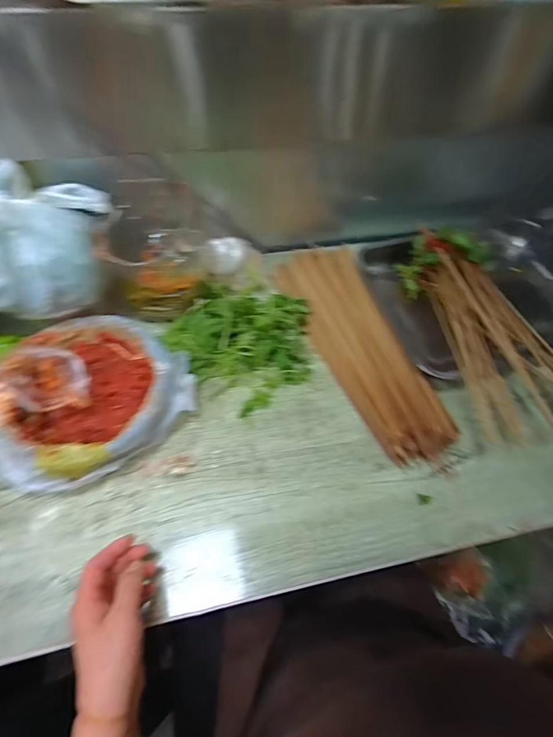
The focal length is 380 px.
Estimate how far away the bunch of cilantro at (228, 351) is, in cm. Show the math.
Edges: (163, 339), (307, 339)
Real size: about 22.3 cm
Size in the image = 307 - 163 = 144 px
Distance from the camera = focal length * real size / size in the image = 380 * 22.3 / 144 = 58.8 cm
